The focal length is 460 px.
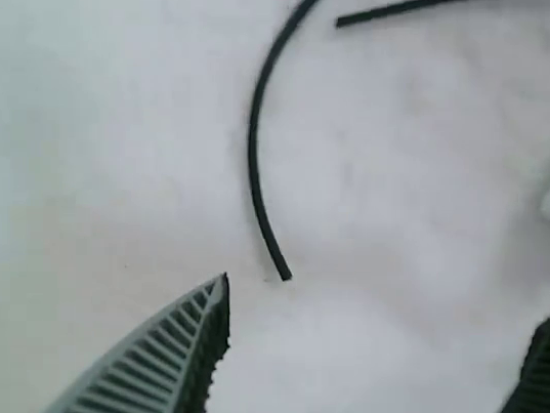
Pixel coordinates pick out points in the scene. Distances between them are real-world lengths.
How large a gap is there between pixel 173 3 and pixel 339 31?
62 mm

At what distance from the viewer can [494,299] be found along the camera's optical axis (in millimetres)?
156

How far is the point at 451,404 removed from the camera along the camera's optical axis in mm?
160

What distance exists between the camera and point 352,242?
0.162 m

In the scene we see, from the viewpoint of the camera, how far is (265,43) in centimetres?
16.5

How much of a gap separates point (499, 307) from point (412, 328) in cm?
2.9

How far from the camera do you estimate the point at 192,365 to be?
0.094 m

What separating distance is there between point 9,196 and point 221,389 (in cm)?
11.5

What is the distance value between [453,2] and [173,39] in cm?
9.8

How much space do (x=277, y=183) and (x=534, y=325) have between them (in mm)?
97

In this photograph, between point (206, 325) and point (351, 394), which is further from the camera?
point (351, 394)

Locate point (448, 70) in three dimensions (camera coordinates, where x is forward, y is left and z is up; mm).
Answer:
(156, -57, 45)

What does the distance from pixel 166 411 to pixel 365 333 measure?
0.095 metres

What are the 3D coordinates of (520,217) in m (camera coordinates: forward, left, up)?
(0.154, -0.080, -0.004)

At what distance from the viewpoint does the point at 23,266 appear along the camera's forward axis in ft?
0.608

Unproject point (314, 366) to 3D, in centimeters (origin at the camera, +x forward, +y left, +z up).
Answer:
(16.6, -1.4, -5.7)

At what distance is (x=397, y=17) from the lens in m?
0.158

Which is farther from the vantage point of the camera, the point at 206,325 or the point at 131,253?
the point at 131,253

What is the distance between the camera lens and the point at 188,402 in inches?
3.48

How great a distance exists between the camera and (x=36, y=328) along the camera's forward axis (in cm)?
18.5
